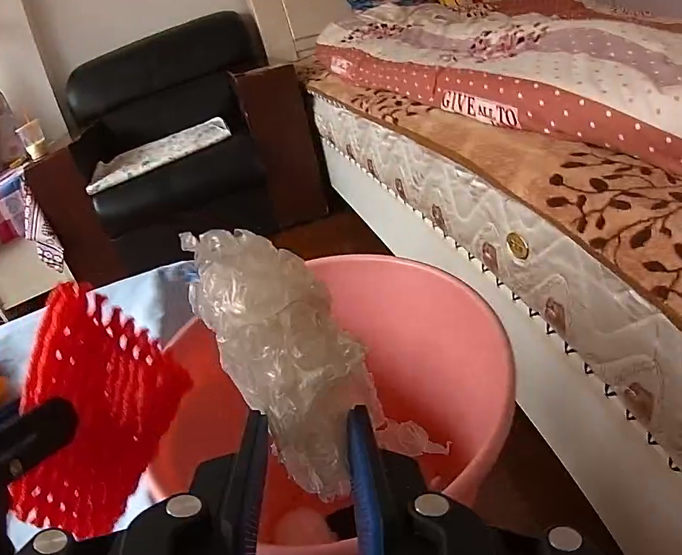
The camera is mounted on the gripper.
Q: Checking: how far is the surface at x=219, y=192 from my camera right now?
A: Approximately 1327 millimetres.
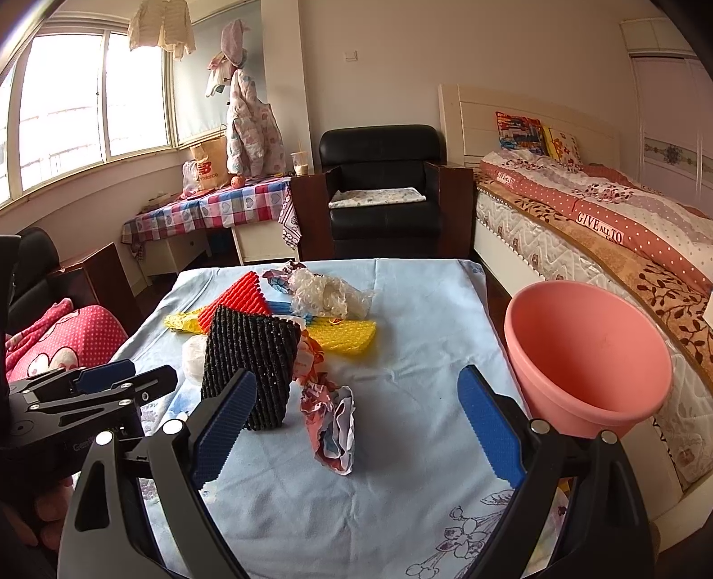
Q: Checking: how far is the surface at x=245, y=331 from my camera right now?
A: Approximately 201 millimetres.
